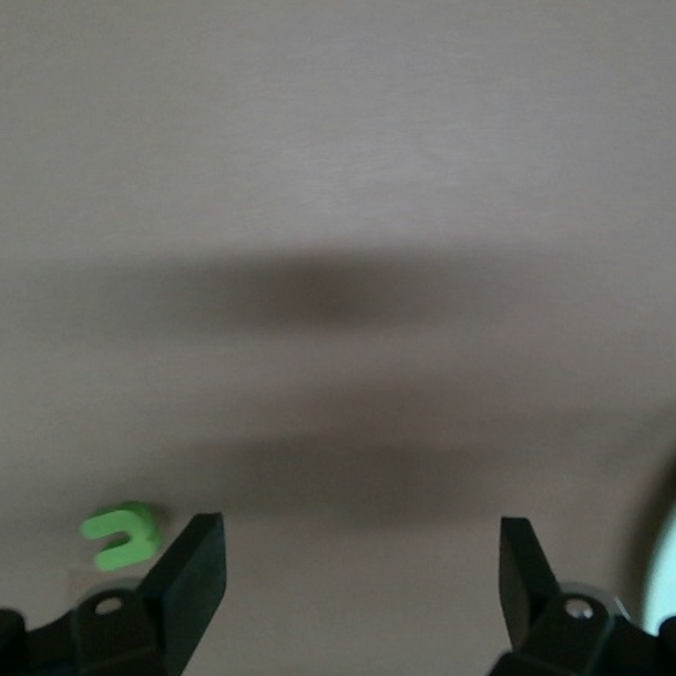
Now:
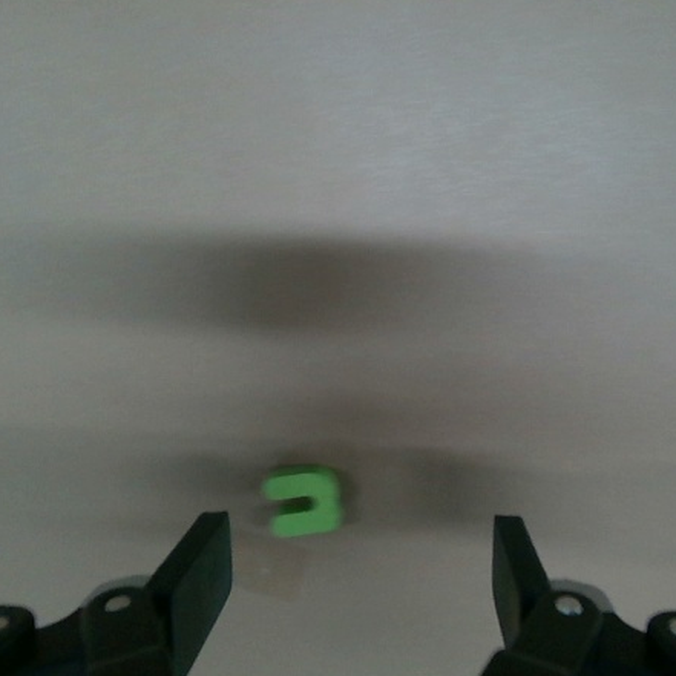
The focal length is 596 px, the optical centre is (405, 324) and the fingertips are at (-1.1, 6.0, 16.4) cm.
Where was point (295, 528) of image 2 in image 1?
[114, 561]
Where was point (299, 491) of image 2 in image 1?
[112, 528]
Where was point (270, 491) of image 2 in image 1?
[86, 531]
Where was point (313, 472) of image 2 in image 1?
[127, 509]
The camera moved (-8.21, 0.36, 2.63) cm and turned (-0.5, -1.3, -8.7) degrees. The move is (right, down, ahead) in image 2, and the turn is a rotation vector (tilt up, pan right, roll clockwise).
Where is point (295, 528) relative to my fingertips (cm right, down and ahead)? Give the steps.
In image 1: (114, 561)
Lens distortion: small
With the camera's turn undone = (114, 561) rotated by (0.5, 1.3, 8.7) degrees = (100, 507)
Shift in x = 100 - 295 = -195 px
Pixels from centre = 100 - 405 = -305 px
Depth = (focal length * move right - pixels from centre * move ahead) / shift = (596 * (-8.21) - (-305) * 2.63) / (-195) = (-4893.16 - (-802.15)) / (-195) = -4091.01 / (-195) = 21.0 cm
Right of the camera = (x - centre x) * depth / focal length = (295 - 405) * 21.0 / 596 = -3.9 cm
Down from the camera = (y - centre y) * depth / focal length = (528 - 324) * 21.0 / 596 = 7.2 cm
From the fingertips = (right, down, depth) - fingertips = (-3.9, 7.2, 21.0) - (-1.1, 6.0, 16.4) = (-2.8, 1.2, 4.6) cm
Between the fingers? no
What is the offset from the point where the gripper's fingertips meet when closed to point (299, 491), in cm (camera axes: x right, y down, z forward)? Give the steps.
In image 1: (112, 528)
Lens distortion: small
With the camera's turn undone = (112, 528) rotated by (0.5, 1.3, 8.7) degrees = (103, 475)
Shift in x = 103 - 299 = -196 px
Pixels from centre = 103 - 405 = -302 px
Depth = (focal length * move right - pixels from centre * move ahead) / shift = (596 * (-8.21) - (-302) * 2.63) / (-196) = (-4893.16 - (-794.26)) / (-196) = -4098.9 / (-196) = 20.9 cm
Right of the camera = (x - centre x) * depth / focal length = (299 - 405) * 20.9 / 596 = -3.7 cm
Down from the camera = (y - centre y) * depth / focal length = (491 - 324) * 20.9 / 596 = 5.9 cm
From the fingertips = (right, down, depth) - fingertips = (-3.7, 5.9, 20.9) - (-1.1, 6.0, 16.4) = (-2.6, -0.1, 4.5) cm
Between the fingers? no
